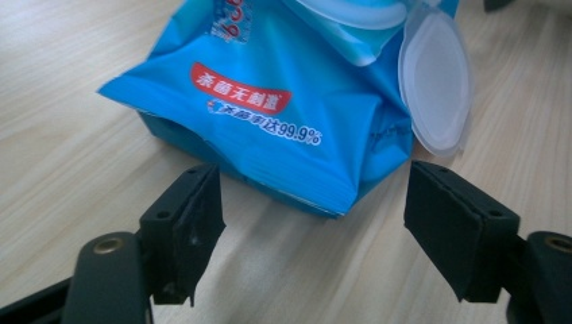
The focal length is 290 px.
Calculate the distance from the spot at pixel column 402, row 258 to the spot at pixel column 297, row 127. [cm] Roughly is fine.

8

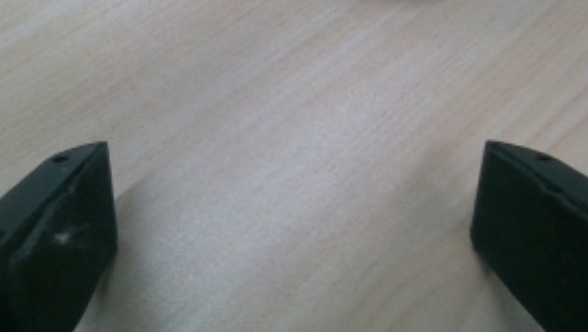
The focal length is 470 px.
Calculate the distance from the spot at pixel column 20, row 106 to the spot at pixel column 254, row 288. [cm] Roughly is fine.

7

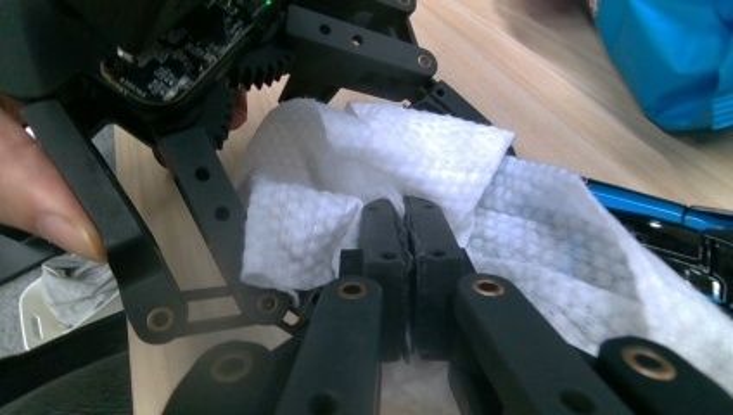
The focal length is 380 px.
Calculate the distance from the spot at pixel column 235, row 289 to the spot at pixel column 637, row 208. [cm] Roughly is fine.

10

